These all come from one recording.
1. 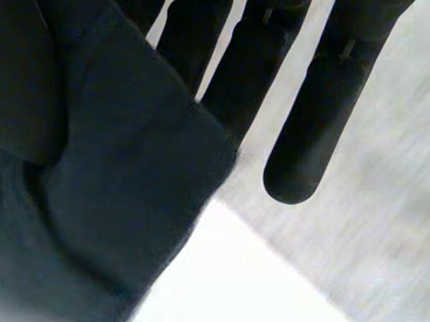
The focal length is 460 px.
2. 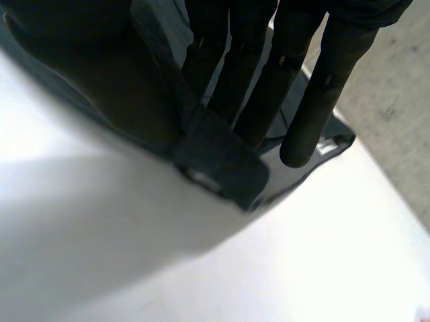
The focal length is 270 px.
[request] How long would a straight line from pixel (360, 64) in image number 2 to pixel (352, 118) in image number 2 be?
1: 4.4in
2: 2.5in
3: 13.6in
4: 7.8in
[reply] 1
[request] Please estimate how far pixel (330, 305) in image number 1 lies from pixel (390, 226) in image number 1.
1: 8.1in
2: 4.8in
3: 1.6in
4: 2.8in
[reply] 2
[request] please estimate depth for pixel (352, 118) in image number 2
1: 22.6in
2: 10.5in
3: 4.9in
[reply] 1
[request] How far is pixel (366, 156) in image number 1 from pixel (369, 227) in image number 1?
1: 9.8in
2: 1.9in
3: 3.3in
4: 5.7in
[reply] 3
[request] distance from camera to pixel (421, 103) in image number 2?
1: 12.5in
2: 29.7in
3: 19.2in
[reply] 3
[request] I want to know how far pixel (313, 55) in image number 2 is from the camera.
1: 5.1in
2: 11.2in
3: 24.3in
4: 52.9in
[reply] 3
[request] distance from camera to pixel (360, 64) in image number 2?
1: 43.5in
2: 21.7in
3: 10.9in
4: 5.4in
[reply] 2
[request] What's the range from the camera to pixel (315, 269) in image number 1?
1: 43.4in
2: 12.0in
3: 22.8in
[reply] 3
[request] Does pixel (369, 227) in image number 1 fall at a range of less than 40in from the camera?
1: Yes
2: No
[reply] 1
